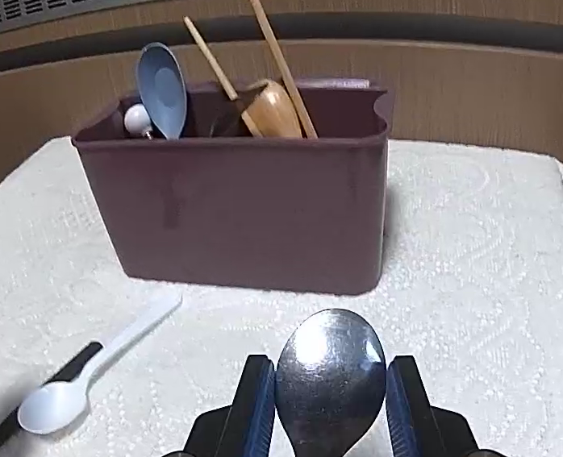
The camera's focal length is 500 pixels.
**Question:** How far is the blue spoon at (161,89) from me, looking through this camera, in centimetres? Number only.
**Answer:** 32.3

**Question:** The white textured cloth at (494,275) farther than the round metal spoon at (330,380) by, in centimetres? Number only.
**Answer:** 17.0

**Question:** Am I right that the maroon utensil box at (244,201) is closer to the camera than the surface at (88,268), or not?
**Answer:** Yes.

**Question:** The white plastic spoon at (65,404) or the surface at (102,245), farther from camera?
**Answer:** surface at (102,245)

